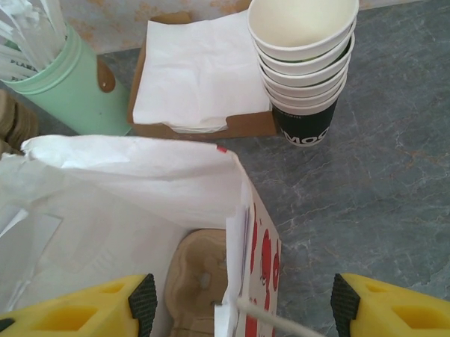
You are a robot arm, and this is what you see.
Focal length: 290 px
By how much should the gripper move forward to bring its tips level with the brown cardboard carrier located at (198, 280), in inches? 7.1 inches
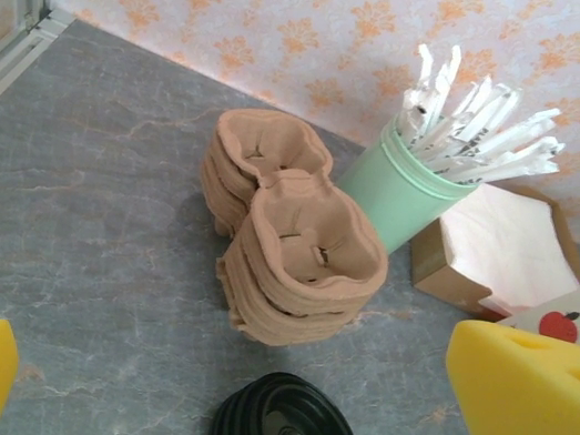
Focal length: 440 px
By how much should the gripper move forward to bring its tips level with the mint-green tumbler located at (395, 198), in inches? 12.2 inches
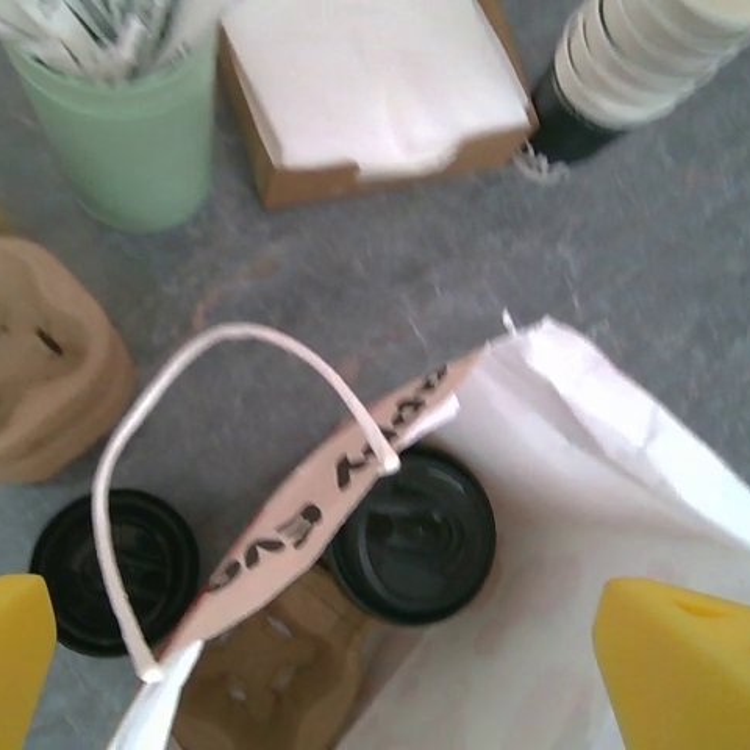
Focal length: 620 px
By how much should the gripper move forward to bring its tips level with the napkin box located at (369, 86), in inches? 16.6 inches
